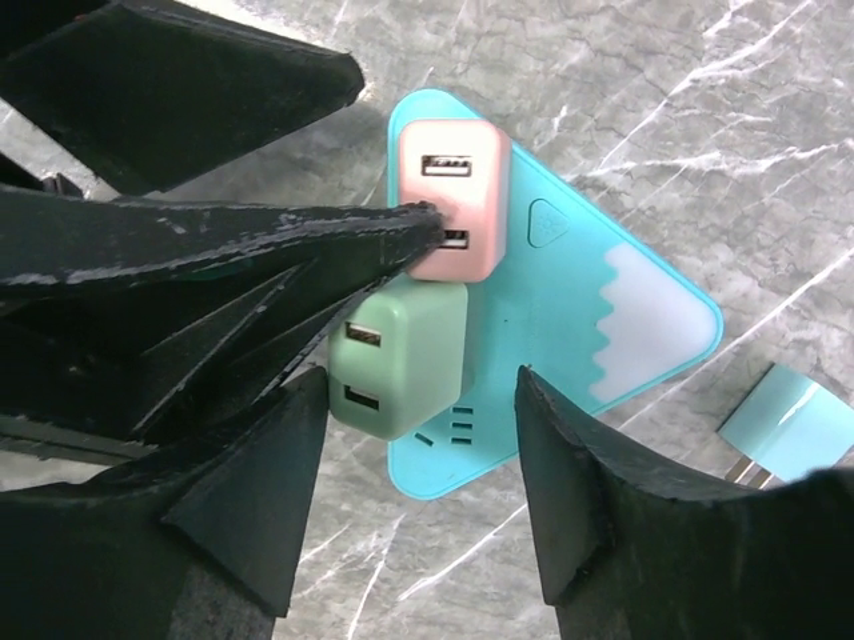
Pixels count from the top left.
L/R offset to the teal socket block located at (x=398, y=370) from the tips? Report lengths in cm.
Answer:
0.4 cm left.
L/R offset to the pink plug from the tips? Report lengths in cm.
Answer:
1.0 cm right.
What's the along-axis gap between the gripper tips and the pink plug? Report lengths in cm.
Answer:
Approximately 3.0 cm.
